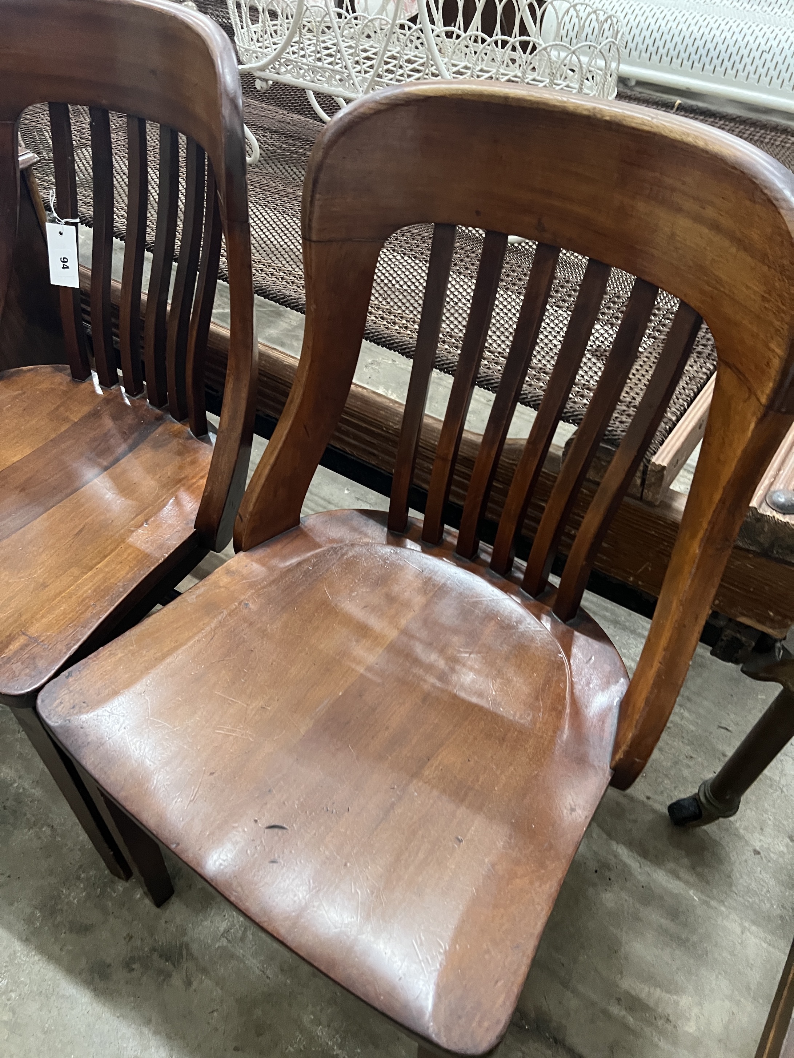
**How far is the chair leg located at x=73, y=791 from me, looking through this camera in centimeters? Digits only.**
89.9

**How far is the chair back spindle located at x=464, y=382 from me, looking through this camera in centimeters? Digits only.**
78.6

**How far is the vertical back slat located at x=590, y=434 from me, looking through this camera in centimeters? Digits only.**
73.7

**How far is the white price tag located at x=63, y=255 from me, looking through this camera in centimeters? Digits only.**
97.5

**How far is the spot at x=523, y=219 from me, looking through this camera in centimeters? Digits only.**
69.8

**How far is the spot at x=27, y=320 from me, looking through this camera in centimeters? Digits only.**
117.8

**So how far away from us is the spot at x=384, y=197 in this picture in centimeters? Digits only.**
72.1

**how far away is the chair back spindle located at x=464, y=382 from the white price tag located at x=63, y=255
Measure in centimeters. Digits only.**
50.9

